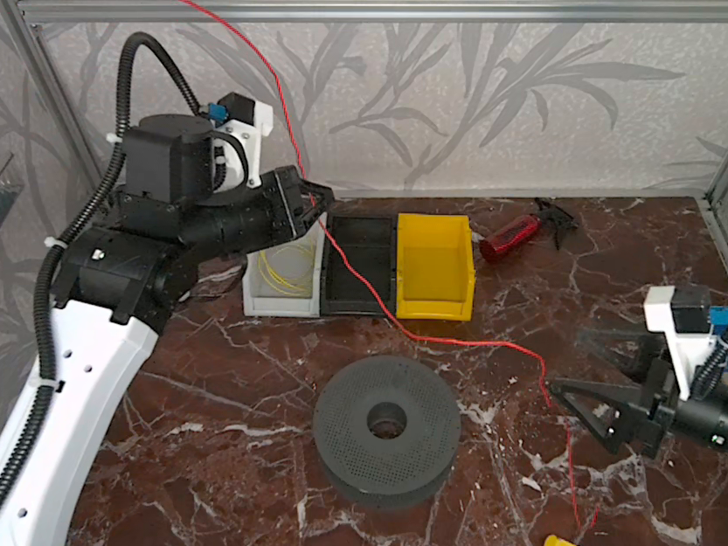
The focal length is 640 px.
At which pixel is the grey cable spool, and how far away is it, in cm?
(357, 463), 83.7 cm
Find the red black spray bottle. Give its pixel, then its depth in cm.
(504, 236), 112.6 cm
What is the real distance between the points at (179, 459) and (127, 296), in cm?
54.0
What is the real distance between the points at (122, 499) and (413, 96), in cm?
76.8
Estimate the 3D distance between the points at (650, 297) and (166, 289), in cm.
38.7
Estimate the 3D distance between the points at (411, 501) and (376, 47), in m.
0.692
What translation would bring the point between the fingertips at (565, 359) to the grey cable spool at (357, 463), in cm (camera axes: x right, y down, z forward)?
-20.8, 17.3, 22.2
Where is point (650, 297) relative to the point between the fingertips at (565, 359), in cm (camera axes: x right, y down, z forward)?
4.8, -6.5, -8.1
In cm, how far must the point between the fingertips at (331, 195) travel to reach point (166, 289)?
24.4
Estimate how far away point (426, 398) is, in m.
0.895
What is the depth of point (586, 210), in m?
1.226
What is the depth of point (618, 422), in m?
0.553
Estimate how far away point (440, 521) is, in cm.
85.3
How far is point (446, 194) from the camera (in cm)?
125.5
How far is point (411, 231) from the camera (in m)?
1.087
